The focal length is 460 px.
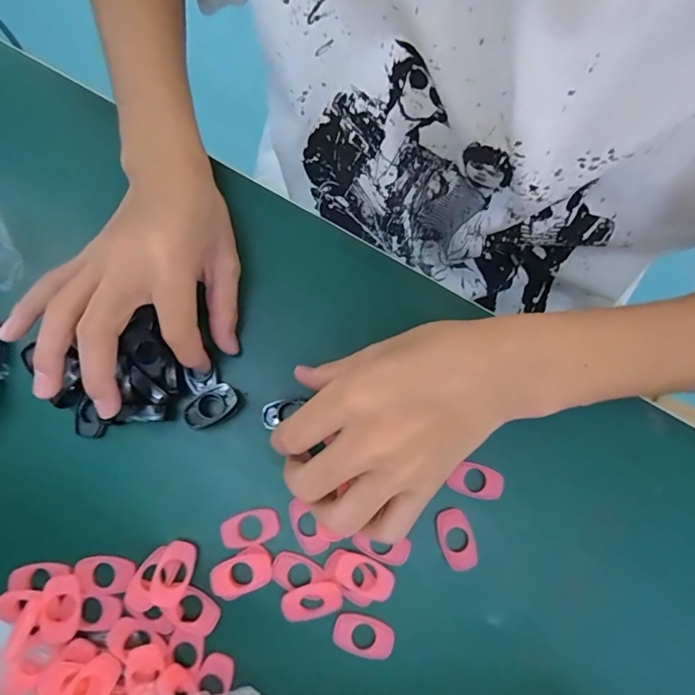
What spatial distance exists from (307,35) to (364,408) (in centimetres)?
20.6

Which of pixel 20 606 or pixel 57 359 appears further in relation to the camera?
pixel 20 606

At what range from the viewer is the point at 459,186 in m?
0.298

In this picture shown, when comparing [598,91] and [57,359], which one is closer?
[598,91]

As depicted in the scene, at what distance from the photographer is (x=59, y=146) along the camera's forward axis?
1.649 ft

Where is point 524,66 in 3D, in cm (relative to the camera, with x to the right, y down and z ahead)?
(7.0, -11.2, 18.3)

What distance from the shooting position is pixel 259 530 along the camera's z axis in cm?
26.1

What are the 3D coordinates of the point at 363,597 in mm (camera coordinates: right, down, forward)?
(9, 137, 254)

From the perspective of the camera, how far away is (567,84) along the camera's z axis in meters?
0.187

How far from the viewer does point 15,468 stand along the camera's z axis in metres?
0.277

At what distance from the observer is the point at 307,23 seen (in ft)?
0.813

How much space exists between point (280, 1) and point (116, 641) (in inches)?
13.60

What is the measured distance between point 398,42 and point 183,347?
0.195m

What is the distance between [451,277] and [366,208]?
99mm

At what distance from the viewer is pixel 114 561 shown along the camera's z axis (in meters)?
0.257

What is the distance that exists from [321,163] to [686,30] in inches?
8.22

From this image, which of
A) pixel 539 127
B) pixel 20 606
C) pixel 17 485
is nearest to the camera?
pixel 539 127

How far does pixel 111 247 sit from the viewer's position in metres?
0.242

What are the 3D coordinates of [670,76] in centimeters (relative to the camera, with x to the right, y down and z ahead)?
(12.4, -10.4, 17.7)

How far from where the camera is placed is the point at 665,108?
187 millimetres

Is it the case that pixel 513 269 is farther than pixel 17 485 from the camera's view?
Yes

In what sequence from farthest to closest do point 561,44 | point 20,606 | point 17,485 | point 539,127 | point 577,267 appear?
1. point 577,267
2. point 17,485
3. point 20,606
4. point 539,127
5. point 561,44

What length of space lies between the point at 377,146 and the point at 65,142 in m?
0.412
